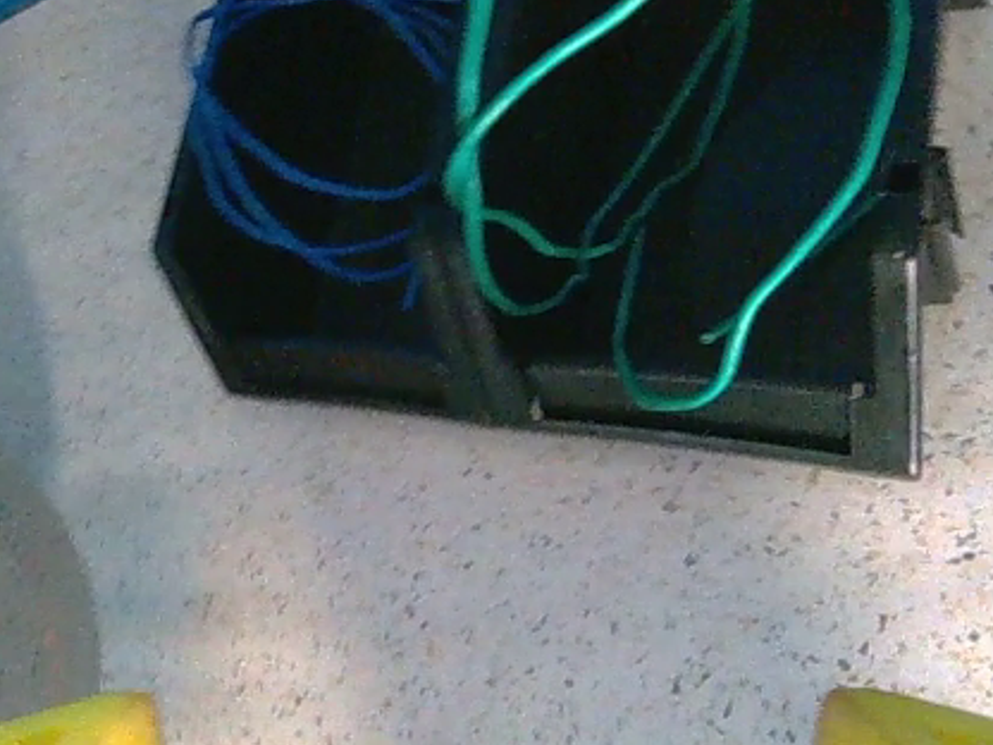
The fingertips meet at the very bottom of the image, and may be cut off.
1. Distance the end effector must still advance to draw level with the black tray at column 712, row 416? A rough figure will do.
~15 cm
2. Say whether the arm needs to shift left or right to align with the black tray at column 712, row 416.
right
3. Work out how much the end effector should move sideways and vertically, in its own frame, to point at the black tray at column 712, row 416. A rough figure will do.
6 cm to the right and 4 cm down
